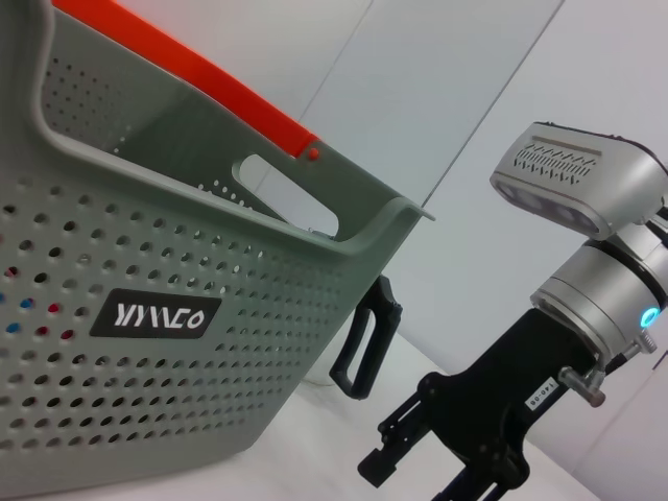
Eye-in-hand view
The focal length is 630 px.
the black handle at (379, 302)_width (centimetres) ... 4
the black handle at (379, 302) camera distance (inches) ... 21
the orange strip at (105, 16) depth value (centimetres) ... 43
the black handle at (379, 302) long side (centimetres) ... 10
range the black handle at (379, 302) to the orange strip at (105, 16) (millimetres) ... 301
